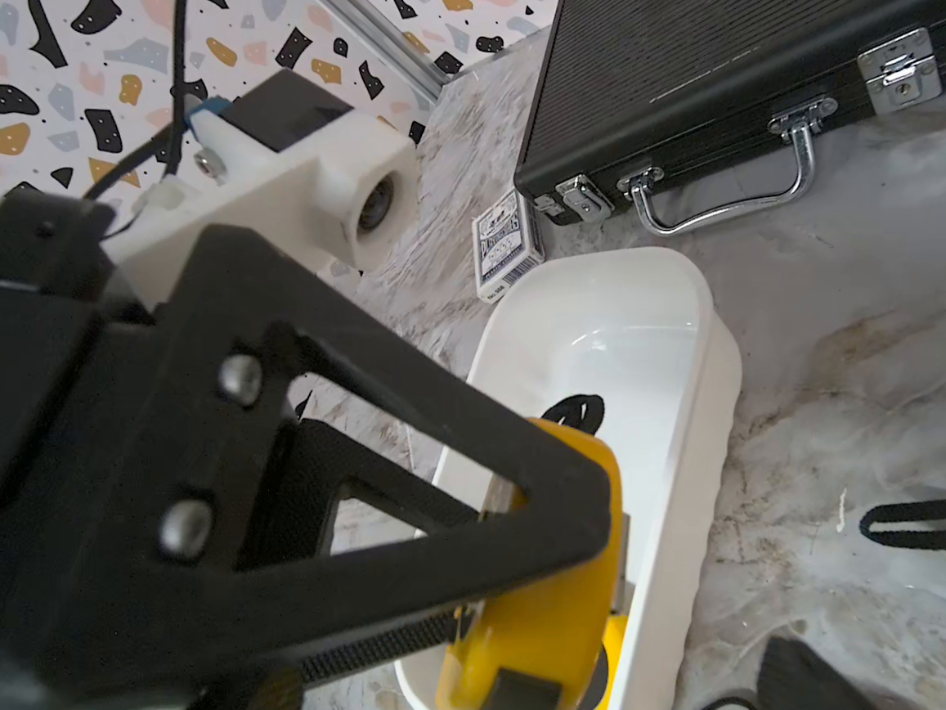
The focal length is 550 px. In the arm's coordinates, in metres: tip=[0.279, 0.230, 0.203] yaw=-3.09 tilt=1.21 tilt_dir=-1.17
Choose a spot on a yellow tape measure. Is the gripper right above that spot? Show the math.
Yellow tape measure: pixel (543, 615)
Spot straight below the gripper: (534, 670)
Gap right in the picture: about 0.005 m
Gap up in the picture: about 0.008 m
Picture right, in the arm's axes = (cos(yaw), sin(yaw)) = (cos(-3.09), sin(-3.09)) = (-0.999, -0.052)
Picture up, in the arm's axes = (-sin(yaw), cos(yaw)) = (0.052, -0.999)
Move = gap right * picture right + gap up * picture up = 0.005 * (-0.999, -0.052) + 0.008 * (0.052, -0.999) = (-0.005, -0.008) m
Goal = tip + move = (0.279, 0.230) + (-0.005, -0.008) = (0.274, 0.222) m
Distance to move = sqrt((-0.005)^2 + (-0.008)^2) = 0.009 m
Lined up (within 0.02 m)? 0.009 < 0.02, so yes
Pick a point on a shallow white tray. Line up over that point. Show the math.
Shallow white tray: pixel (615, 345)
Spot straight below the gripper: (534, 670)
Gap right in the picture: about -0.089 m (as if seen from straight overhead; perspective puts the point's pixel right of the landing spot)
Gap up in the picture: about 0.204 m
Picture right, in the arm's axes = (cos(yaw), sin(yaw)) = (cos(-3.09), sin(-3.09)) = (-0.999, -0.052)
Picture up, in the arm's axes = (-sin(yaw), cos(yaw)) = (0.052, -0.999)
Move = gap right * picture right + gap up * picture up = -0.089 * (-0.999, -0.052) + 0.204 * (0.052, -0.999) = (0.100, -0.199) m
Goal = tip + move = (0.279, 0.230) + (0.100, -0.199) = (0.379, 0.031) m
Distance to move = sqrt(0.100^2 + (-0.199)^2) = 0.223 m
Lined up before moving (within 0.02 m)? 0.223 >= 0.02, so no
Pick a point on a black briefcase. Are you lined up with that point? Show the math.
Black briefcase: pixel (777, 29)
Spot straight below the gripper: (534, 670)
Gap right in the picture: about 0.068 m
Gap up in the picture: about 0.281 m
Picture right, in the arm's axes = (cos(yaw), sin(yaw)) = (cos(-3.09), sin(-3.09)) = (-0.999, -0.052)
Picture up, in the arm's axes = (-sin(yaw), cos(yaw)) = (0.052, -0.999)
Move = gap right * picture right + gap up * picture up = 0.068 * (-0.999, -0.052) + 0.281 * (0.052, -0.999) = (-0.053, -0.284) m
Goal = tip + move = (0.279, 0.230) + (-0.053, -0.284) = (0.226, -0.054) m
Distance to move = sqrt((-0.053)^2 + (-0.284)^2) = 0.289 m
Lined up (within 0.02 m)? 0.289 >= 0.02, so no
